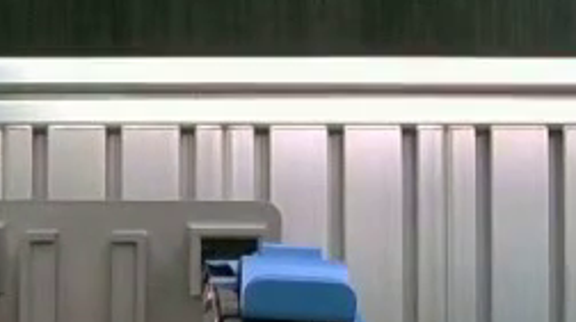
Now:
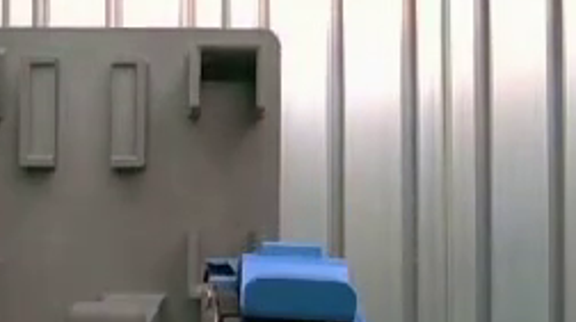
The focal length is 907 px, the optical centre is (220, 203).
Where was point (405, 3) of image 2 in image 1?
[407, 173]
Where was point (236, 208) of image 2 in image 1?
out of view
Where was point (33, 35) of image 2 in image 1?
[32, 208]
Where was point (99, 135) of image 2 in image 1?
[99, 313]
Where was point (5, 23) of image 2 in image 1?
[5, 195]
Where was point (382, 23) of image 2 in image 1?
[384, 193]
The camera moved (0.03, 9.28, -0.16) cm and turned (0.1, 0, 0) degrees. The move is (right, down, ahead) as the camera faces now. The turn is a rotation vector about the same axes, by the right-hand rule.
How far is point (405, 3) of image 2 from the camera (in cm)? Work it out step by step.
Same point in image 1: (407, 173)
Lens distortion: small
Corrected for the turn = (407, 173) rotated by (-0.1, 0, 0) degrees = (407, 175)
Shift in y = 175 - 3 = 172 px
Pixels from centre = 175 - 203 = -28 px
Depth = (focal length * move down - pixels from centre * move ahead) / shift = (907 * 9.28 - (-28) * (-0.16)) / 172 = (8416.96 - 4.48) / 172 = 8412.48 / 172 = 48.9 cm
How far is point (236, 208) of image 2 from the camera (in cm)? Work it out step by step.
Same point in image 1: out of view, so can't triangulate
Depth by eye: about 47.9 cm
